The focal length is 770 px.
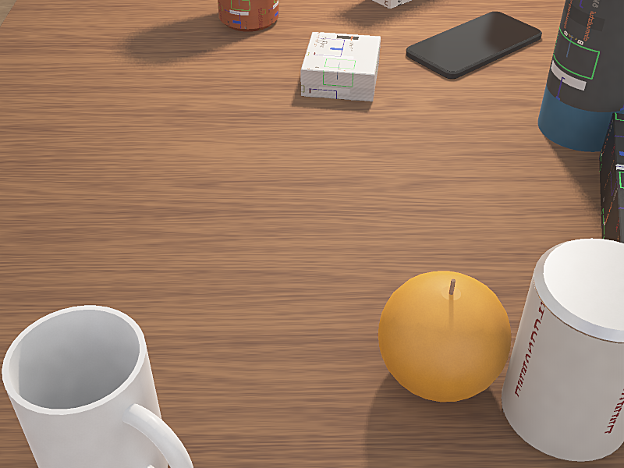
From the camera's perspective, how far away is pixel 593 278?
0.392 m

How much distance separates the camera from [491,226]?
0.591m

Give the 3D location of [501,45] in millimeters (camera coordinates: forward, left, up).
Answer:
(793, -196, 194)

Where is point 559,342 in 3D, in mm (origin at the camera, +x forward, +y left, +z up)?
(384, -123, -54)

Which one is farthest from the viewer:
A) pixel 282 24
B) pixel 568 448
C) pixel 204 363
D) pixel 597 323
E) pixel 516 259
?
pixel 282 24

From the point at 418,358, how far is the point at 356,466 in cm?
7.1

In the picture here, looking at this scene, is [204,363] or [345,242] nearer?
[204,363]

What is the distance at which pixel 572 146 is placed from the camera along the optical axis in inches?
26.23

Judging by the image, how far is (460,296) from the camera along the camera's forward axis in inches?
17.13

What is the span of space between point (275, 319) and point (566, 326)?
20.7cm

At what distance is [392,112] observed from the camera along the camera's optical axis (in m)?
0.712

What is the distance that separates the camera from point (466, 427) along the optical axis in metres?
0.454

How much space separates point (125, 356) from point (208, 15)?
1.780 feet

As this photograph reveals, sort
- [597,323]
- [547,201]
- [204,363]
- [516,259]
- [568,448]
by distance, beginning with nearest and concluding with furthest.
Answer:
[597,323], [568,448], [204,363], [516,259], [547,201]

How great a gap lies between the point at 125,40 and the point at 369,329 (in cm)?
47.0

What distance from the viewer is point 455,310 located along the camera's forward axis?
1.407 ft

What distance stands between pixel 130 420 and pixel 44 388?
2.95 inches

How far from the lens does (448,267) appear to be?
1.826ft

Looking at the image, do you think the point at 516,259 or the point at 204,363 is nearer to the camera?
the point at 204,363

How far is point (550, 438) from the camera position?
42.6 centimetres

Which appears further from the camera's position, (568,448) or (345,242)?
(345,242)

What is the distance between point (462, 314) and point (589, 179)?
0.271 metres

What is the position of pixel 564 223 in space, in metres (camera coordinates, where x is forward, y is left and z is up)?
(0.594, -0.195, 0.008)
